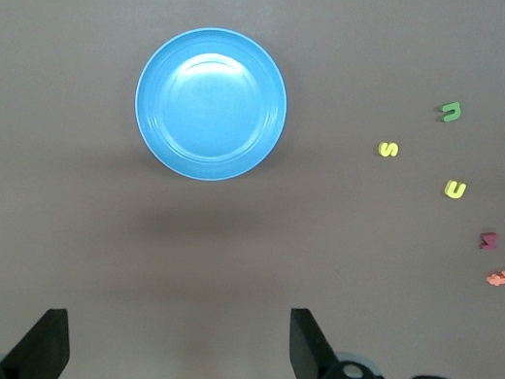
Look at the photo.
Input: With the gripper opened to 50 cm, will the blue plate fit between the fingers?
Output: Yes
Input: How far into the scene is the blue plate, counting from the camera?
Output: Approx. 51.0 cm
